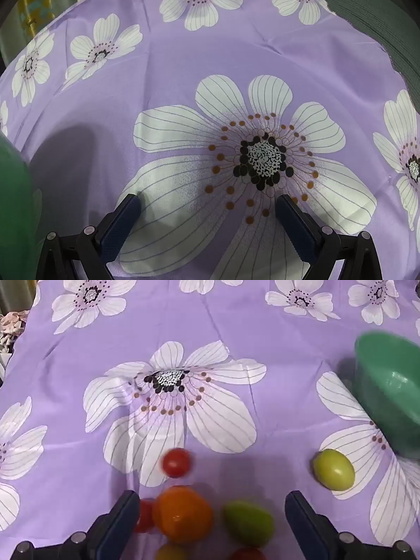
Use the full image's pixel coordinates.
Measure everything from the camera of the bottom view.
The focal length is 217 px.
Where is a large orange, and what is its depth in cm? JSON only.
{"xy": [183, 514], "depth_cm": 13.8}
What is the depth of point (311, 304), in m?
0.53
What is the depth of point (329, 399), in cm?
24.1
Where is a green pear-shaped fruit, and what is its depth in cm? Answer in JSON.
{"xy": [248, 522], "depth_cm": 14.9}
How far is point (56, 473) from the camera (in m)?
0.19
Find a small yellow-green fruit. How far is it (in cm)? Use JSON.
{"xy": [171, 558], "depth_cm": 13.9}
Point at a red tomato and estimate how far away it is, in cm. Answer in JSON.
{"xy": [176, 462], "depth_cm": 19.3}
